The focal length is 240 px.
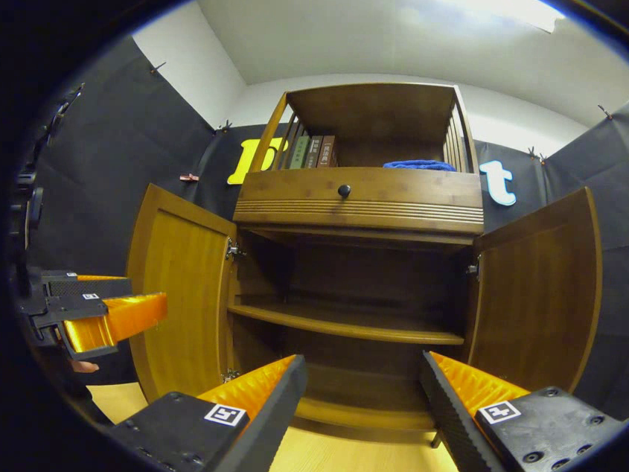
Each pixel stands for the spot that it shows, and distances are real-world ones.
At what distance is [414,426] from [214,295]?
615 millimetres

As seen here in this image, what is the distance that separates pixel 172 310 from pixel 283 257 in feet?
1.54

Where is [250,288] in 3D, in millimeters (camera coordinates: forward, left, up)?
(630, 181, -160)

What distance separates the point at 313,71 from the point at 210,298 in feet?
7.89

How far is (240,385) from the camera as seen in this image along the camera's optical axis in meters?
0.10

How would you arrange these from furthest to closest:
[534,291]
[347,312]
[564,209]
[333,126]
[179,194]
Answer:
[179,194] > [333,126] > [347,312] > [534,291] > [564,209]

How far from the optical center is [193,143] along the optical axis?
1.09 meters

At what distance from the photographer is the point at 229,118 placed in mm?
1895

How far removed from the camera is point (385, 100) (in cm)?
68.4

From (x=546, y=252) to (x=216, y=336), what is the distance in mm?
636

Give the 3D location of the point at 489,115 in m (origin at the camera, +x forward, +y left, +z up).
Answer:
(1.313, -1.336, 1.170)

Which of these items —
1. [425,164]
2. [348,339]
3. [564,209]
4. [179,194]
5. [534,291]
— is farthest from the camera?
[179,194]

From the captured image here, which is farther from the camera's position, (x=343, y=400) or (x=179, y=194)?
(x=179, y=194)

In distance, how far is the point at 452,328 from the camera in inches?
17.59

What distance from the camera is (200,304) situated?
1.472 feet

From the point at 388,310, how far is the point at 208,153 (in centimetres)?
127.3

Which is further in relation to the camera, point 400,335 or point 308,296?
point 308,296

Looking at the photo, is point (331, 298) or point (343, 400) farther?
point (331, 298)

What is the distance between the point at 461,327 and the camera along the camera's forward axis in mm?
388

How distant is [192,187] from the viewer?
1120 millimetres

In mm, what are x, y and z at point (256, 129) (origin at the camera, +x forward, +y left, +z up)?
(1181, 346, 664)

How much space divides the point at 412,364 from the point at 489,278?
1.867 feet

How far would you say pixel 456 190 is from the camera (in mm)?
407
